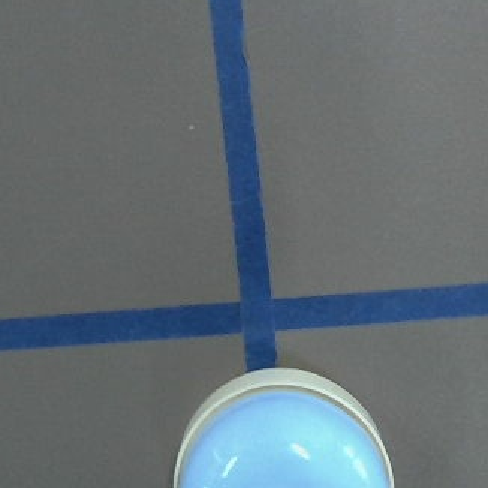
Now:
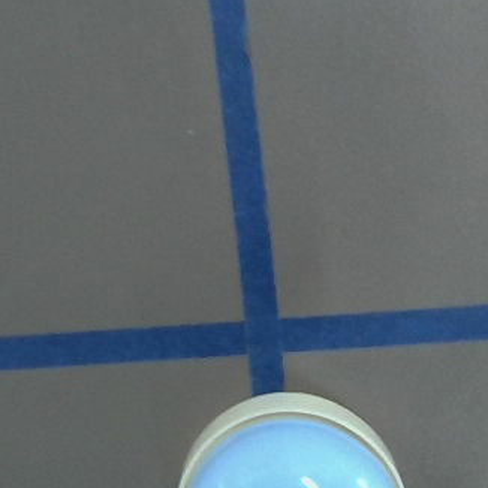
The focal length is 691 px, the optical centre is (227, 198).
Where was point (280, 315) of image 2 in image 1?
[273, 295]
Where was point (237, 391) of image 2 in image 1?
[232, 367]
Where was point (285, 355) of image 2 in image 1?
[277, 333]
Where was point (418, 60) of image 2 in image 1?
[401, 61]
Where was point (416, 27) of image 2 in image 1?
[399, 31]
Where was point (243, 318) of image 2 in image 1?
[238, 299]
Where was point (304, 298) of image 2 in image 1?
[296, 280]
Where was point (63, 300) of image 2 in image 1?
[72, 282]
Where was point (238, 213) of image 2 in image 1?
[236, 201]
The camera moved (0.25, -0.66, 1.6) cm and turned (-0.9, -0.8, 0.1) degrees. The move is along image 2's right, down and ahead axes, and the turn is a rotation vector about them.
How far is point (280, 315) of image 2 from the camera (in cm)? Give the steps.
In image 1: (273, 295)
Lens distortion: small
Corrected for the turn = (273, 295) rotated by (0.9, 0.8, -0.1) degrees = (283, 284)
Disparity in y = 284 - 315 = -31 px
Pixels from centre = 284 - 198 = 86 px
Depth = (focal length × move down - pixels from centre × move ahead) / disparity = (691 × (-0.66) - 86 × 1.6) / (-31) = (-456.06 - 137.6) / (-31) = -593.66 / (-31) = 19.2 cm
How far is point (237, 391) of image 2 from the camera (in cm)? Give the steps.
In image 1: (232, 367)
Lens distortion: small
Corrected for the turn = (232, 367) rotated by (0.9, 0.8, -0.1) degrees = (242, 356)
Disparity in y = 356 - 391 = -35 px
Pixels from centre = 356 - 198 = 158 px
Depth = (focal length × move down - pixels from centre × move ahead) / disparity = (691 × (-0.66) - 158 × 1.6) / (-35) = (-456.06 - 252.8) / (-35) = -708.86 / (-35) = 20.3 cm
